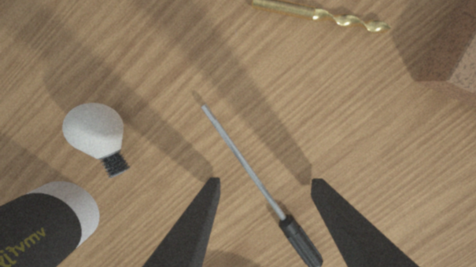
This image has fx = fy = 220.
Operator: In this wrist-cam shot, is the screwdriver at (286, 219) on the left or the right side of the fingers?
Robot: right
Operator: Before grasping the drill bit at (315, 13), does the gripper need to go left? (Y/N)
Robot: N
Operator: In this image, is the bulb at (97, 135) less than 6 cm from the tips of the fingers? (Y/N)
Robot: N
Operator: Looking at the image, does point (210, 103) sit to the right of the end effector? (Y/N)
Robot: N
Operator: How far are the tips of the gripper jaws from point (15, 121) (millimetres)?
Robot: 152 mm
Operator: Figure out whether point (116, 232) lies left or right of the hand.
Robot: left
